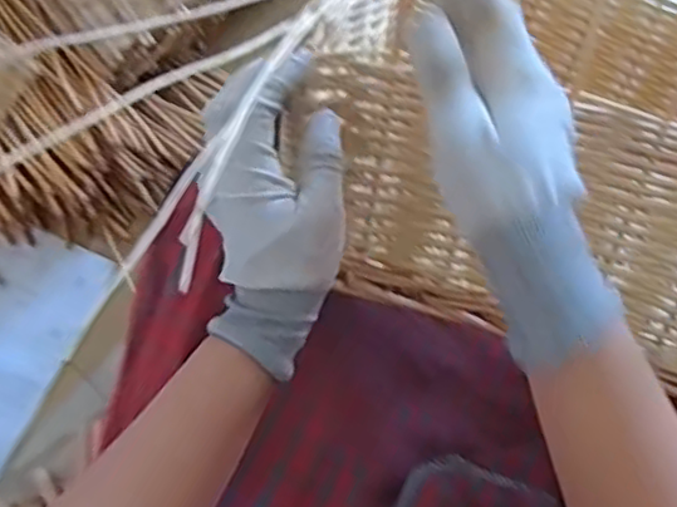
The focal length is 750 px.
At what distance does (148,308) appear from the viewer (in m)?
0.571

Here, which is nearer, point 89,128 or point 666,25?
point 666,25

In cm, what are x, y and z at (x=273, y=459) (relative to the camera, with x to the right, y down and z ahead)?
(-3.9, 13.3, 54.7)

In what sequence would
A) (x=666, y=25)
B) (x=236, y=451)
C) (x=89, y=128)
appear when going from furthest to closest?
(x=89, y=128) → (x=666, y=25) → (x=236, y=451)

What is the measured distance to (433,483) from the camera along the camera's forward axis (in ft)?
2.093

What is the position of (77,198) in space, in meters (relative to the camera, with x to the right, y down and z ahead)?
(-0.305, -0.074, 0.951)

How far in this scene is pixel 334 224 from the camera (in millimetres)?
445

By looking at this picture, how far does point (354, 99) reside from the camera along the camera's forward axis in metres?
0.488

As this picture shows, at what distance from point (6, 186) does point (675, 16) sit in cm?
75.2

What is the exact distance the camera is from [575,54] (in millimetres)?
700

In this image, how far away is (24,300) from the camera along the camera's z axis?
990 millimetres

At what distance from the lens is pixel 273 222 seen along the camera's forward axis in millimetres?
437

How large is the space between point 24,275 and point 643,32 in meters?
0.781

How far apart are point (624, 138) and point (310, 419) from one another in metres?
0.297

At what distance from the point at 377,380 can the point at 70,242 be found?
498mm

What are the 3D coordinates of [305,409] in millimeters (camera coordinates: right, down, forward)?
(-18, 106, 570)

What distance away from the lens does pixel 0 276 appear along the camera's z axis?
99.4 cm

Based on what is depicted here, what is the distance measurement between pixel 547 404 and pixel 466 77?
15.8 cm

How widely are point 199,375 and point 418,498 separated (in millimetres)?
245

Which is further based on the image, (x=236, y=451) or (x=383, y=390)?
(x=383, y=390)

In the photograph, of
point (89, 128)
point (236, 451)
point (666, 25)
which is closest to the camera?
point (236, 451)

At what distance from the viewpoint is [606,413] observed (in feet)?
1.123

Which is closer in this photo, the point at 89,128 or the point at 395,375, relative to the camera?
the point at 395,375
